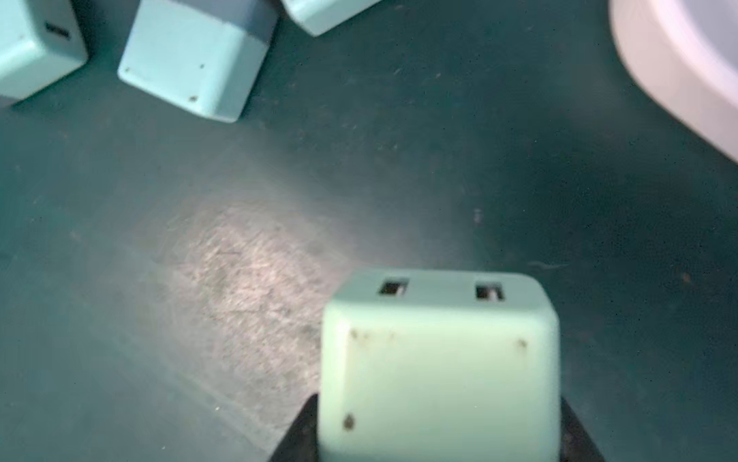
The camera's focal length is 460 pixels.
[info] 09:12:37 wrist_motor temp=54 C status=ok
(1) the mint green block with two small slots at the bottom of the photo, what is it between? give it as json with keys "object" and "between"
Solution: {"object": "mint green block", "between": "black gripper fingers"}
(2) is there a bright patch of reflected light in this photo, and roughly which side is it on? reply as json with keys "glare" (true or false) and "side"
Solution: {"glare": true, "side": "left"}
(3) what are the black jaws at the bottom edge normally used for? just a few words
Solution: gripping and holding things
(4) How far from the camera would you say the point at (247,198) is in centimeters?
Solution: 18.9 centimetres
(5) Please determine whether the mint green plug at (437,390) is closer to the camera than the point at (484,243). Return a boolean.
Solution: true
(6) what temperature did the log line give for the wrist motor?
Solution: the wrist motor was logged at 54 C.
